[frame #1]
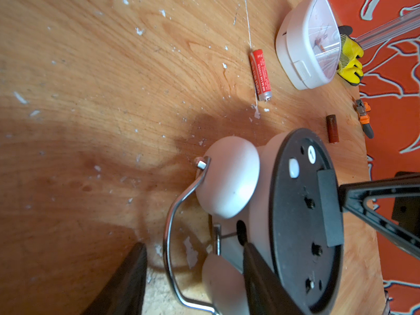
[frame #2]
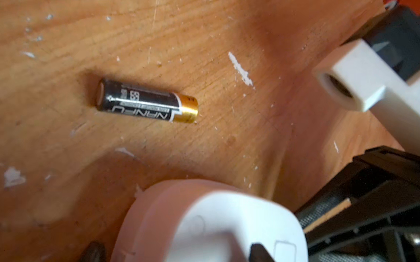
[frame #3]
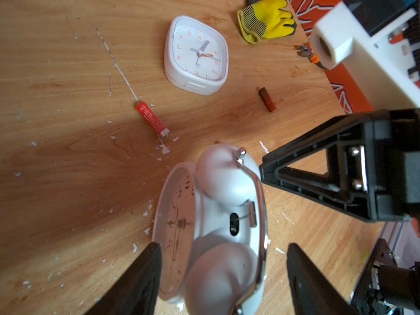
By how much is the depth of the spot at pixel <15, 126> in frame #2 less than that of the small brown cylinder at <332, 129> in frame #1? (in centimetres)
24.8 cm
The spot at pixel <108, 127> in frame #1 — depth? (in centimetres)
9.3 cm
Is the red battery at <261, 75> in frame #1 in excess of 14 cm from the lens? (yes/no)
yes
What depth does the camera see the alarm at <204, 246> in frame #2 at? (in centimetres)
8.3 cm
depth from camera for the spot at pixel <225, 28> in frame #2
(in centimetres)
16.5 cm
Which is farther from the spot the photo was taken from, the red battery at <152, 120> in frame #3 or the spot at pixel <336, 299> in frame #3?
the red battery at <152, 120> in frame #3
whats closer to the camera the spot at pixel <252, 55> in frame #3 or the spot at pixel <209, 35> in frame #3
the spot at pixel <209, 35> in frame #3
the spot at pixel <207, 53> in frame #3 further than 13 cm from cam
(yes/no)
yes
